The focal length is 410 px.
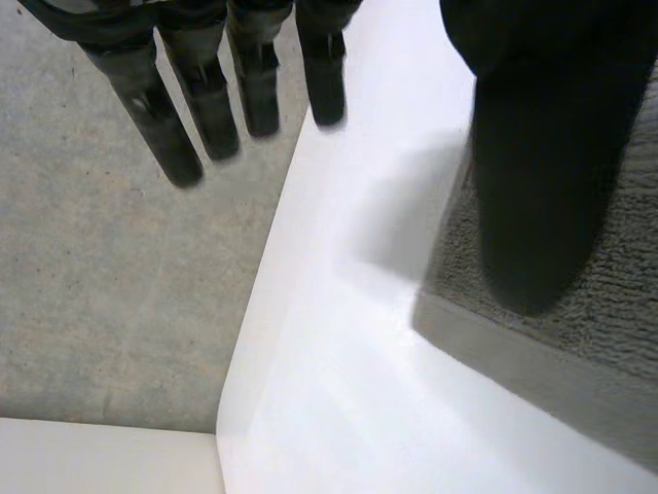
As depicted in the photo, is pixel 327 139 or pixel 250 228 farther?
pixel 250 228

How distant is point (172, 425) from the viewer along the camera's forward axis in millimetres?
537

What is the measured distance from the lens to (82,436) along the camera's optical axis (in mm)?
459

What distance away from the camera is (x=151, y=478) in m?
0.427

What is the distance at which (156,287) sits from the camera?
0.503 metres

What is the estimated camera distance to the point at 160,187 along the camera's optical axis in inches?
19.15

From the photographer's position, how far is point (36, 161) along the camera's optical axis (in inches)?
17.19

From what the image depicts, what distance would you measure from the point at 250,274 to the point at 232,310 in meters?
0.054

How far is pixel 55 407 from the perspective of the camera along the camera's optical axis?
1.582 feet

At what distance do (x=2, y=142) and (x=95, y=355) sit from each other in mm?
259

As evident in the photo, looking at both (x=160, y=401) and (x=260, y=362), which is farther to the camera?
(x=160, y=401)

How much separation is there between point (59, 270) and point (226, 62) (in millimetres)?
314

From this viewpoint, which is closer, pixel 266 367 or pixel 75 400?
pixel 266 367

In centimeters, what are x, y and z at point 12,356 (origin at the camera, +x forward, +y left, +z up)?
(45.8, 36.3, -12.2)

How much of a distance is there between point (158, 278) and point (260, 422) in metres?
0.232

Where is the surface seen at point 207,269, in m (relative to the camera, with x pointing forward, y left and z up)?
(0.522, 0.159, -0.024)

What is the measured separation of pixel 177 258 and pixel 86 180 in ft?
0.439

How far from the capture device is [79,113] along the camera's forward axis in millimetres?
444

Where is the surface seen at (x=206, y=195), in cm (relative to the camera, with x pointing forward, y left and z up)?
(50.6, 15.5, 7.0)

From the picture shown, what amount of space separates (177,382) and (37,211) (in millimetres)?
265

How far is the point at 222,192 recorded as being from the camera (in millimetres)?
513
